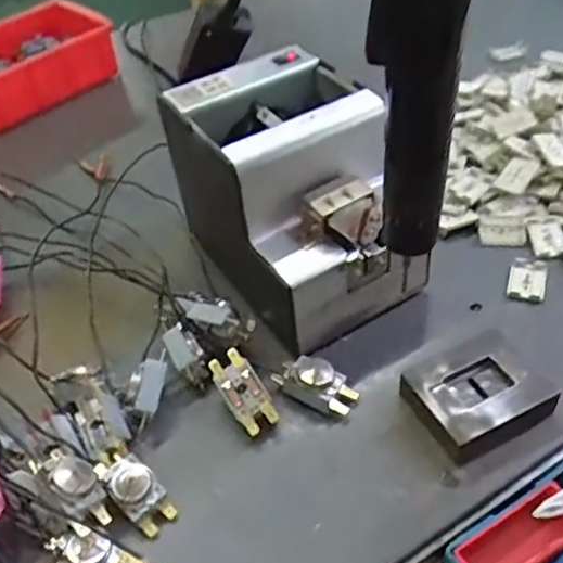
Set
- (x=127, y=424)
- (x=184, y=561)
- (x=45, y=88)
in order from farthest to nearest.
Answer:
(x=45, y=88)
(x=127, y=424)
(x=184, y=561)

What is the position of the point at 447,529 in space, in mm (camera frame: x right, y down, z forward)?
(100, 149, 380)

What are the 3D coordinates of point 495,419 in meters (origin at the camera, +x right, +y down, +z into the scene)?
(0.134, 0.086, 0.398)

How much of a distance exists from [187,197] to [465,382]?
264 millimetres

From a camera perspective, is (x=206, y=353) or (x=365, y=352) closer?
(x=206, y=353)

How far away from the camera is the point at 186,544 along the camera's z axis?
1.260 ft

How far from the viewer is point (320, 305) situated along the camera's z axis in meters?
0.44

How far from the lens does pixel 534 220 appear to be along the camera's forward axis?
0.55 meters

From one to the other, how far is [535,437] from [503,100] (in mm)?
376

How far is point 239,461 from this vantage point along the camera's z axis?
423 millimetres

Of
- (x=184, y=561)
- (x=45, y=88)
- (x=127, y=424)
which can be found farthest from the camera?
(x=45, y=88)

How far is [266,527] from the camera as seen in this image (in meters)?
0.39

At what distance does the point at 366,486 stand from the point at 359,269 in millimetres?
144

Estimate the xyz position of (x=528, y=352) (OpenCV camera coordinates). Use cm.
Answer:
(19.0, 5.4, 48.8)

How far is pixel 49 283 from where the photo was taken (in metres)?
0.55

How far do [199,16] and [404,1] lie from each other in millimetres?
401

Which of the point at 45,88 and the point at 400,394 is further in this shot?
the point at 45,88

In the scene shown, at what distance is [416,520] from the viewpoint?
1.257 ft

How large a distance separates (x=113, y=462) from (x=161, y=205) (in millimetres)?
264

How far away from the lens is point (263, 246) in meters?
0.46

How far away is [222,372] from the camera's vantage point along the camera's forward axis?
1.436 feet

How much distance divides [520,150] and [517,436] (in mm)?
283

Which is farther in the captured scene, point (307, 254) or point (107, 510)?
point (307, 254)
